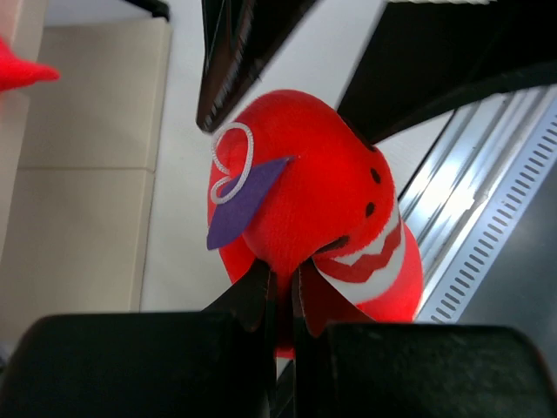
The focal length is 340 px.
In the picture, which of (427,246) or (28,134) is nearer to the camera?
(427,246)

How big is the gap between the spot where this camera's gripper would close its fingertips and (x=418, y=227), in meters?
0.316

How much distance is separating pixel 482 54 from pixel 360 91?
2.10 inches

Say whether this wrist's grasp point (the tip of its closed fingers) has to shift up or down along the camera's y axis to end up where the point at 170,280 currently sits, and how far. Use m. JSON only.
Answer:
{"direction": "down", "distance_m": 0.074}

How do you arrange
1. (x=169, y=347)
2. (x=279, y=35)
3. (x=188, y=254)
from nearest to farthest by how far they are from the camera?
(x=169, y=347), (x=279, y=35), (x=188, y=254)

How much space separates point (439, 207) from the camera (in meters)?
0.419

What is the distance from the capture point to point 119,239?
0.438m

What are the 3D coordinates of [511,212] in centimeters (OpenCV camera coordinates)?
(27.8, 0.4, 40.9)

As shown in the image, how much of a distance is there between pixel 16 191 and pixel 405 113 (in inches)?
21.15

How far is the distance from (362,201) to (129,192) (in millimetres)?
404

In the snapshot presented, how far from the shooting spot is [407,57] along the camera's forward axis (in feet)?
0.425

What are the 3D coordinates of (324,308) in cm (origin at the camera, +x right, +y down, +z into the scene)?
(1.0, 2.3, 8.0)

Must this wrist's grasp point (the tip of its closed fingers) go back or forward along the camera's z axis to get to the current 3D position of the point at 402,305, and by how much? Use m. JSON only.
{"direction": "forward", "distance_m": 0.035}

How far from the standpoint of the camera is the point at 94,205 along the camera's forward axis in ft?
1.479

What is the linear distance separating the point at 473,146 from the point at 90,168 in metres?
0.508

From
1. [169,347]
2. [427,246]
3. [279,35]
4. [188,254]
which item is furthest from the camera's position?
[188,254]

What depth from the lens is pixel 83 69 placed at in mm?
497

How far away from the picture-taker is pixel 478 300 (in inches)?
15.59

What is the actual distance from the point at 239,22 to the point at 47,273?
47.0 cm

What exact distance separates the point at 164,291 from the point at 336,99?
13.49 inches

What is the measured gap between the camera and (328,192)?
4.45 inches

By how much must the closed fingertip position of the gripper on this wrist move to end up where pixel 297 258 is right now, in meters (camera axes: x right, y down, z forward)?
(0.004, -0.003, -0.039)

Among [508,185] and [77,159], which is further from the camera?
[77,159]

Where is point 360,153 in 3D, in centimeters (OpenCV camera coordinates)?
(2.8, -2.0, 12.4)

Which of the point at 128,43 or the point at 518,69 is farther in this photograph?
the point at 128,43

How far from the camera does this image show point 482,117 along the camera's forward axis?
43.4cm

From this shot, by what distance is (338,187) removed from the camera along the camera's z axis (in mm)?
114
